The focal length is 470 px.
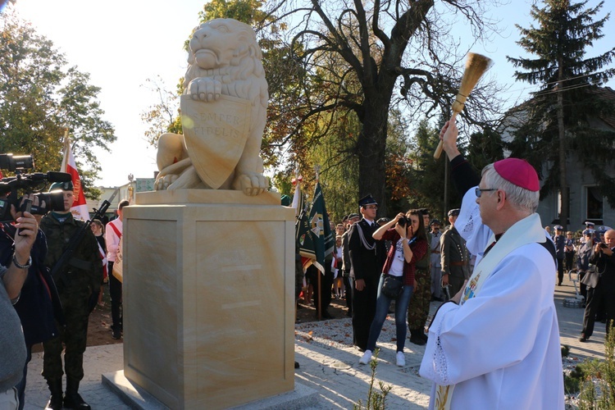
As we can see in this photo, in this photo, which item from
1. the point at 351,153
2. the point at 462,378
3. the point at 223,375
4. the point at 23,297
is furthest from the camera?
the point at 351,153

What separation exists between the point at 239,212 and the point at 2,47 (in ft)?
52.7

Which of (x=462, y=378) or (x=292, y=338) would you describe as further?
(x=292, y=338)

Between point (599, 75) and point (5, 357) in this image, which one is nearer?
point (5, 357)

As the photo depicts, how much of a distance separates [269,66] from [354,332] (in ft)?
27.0

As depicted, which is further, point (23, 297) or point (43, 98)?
point (43, 98)

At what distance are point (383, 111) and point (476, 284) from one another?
1172 cm

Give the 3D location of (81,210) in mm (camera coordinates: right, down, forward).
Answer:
(-4004, 94, 8367)

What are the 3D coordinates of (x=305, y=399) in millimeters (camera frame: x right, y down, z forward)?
(-19, 1768, 4285)

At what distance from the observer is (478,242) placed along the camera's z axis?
9.71 feet

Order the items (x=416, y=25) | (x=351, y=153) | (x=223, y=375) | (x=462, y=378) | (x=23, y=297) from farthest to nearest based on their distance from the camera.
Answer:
(x=351, y=153) → (x=416, y=25) → (x=223, y=375) → (x=23, y=297) → (x=462, y=378)

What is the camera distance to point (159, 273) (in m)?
4.02

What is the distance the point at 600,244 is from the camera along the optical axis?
7.74m

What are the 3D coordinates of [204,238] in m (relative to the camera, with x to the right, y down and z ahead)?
(-0.83, 0.27, 3.81)

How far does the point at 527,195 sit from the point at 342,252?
8640 millimetres

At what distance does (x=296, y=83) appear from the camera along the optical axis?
12.7m

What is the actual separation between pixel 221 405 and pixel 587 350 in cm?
593

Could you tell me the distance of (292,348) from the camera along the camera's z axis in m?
4.38

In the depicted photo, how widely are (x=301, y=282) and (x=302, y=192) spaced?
1.90m

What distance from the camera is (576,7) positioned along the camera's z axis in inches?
942

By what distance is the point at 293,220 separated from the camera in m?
4.46

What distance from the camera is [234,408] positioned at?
3912 millimetres

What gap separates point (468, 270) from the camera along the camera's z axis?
8.26 metres
